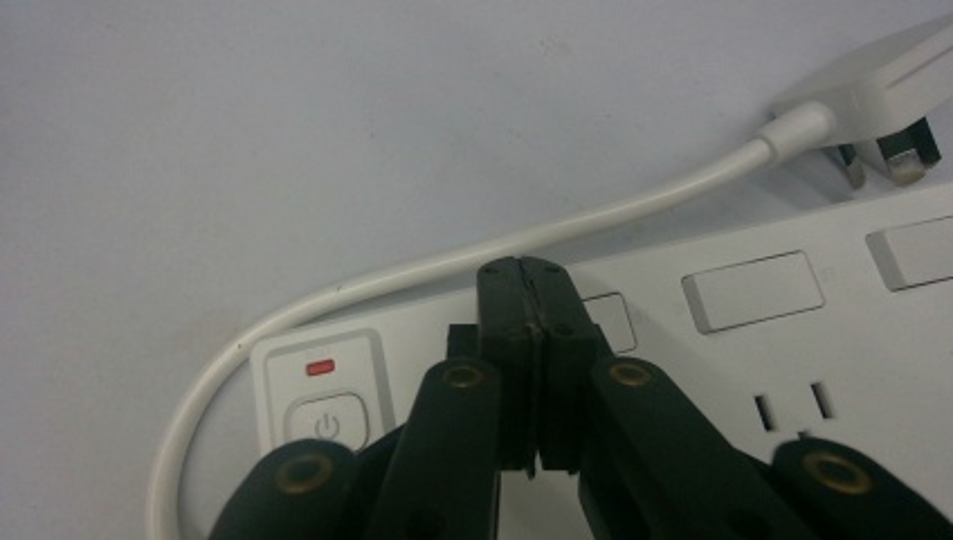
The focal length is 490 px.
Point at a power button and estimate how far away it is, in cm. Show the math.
Position in the image: (329, 419)
Edges: (288, 421), (367, 421)
Span in the image = 367 - 288 = 79 px
Real span ≈ 1.9 cm
Depth = focal length · real span / span in the image = 490 · 1.9 / 79 = 11.8 cm
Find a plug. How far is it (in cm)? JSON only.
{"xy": [884, 84], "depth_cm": 11.1}
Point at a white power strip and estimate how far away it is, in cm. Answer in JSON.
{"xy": [790, 313], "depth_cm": 11.1}
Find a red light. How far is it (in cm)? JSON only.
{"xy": [322, 365], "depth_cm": 11.7}
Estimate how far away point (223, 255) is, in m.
0.15
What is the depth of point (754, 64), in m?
0.15
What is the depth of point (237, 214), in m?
0.16
